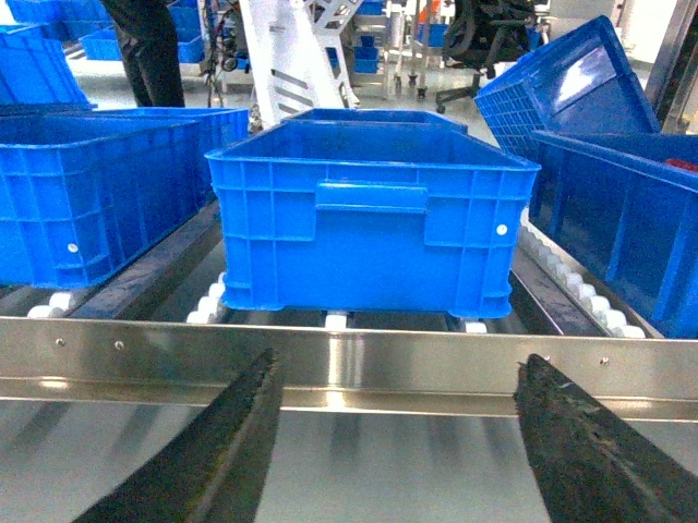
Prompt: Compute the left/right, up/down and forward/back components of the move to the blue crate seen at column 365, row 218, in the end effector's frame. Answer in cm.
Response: Left: 0.5 centimeters, down: 9.8 centimeters, forward: 31.3 centimeters

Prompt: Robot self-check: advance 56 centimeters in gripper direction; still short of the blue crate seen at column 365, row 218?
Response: No

